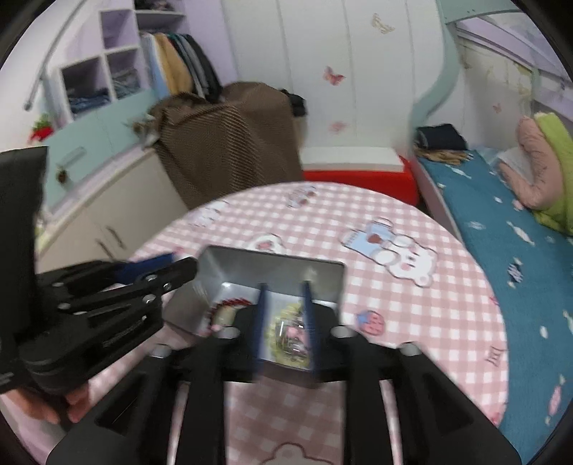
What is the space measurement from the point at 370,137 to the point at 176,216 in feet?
4.27

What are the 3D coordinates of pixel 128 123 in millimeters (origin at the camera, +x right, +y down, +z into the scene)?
(-702, -518, 723)

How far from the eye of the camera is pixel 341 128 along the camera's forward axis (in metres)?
1.32

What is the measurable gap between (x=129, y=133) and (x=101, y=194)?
13.68 inches

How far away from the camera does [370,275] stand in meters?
0.24

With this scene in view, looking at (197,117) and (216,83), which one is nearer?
(197,117)

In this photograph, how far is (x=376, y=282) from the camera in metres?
0.23

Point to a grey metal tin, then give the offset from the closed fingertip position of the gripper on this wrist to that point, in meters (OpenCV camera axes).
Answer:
(271, 264), offset (-0.011, -0.011, 0.078)

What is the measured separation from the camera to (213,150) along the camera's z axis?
797 mm

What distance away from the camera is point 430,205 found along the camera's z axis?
948 millimetres

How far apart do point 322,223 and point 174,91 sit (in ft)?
3.59

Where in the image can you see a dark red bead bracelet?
(230, 302)

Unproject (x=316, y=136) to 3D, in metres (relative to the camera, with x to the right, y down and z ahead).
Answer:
(0.233, -0.702, 1.402)

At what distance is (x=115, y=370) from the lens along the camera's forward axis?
18.0cm

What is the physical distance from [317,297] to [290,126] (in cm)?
101.7

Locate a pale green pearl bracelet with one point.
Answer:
[286,314]

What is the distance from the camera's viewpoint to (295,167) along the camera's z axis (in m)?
1.13

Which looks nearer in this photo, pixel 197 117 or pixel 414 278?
pixel 414 278

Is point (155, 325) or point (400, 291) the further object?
point (400, 291)

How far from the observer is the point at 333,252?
27.8 cm
